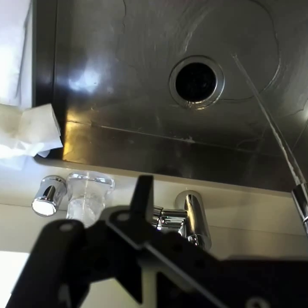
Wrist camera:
the depth at the drain @ 195,82 in metres? Reply in plain English. The distance between the lens and the drain @ 195,82 is 0.657 m.
What's the z-distance of the surface at 298,44 from the camera in metres? Reply in plain English. Along the camera's viewing axis, the surface at 298,44 is 0.614 m out.
What's the range from the camera to the surface at 176,124 in metres? Reply in plain English. In camera coordinates, the surface at 176,124 has a depth of 0.705 m.
Work out how far the surface at 67,63 is from the camera's viewpoint. Use metres. Reply in plain English. The surface at 67,63 is at a depth of 0.625 m.
